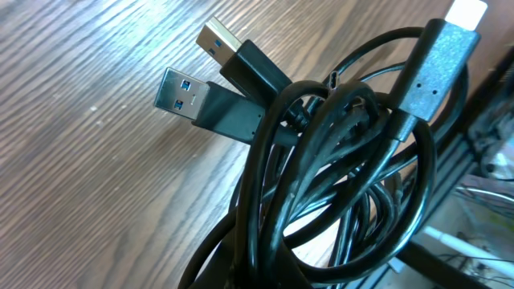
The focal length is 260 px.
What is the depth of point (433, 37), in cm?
9.2
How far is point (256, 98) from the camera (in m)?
0.088
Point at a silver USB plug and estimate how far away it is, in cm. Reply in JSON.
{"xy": [182, 92], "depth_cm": 7.5}
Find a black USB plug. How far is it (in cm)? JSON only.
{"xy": [220, 111], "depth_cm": 8.1}
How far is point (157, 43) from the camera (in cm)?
19.0
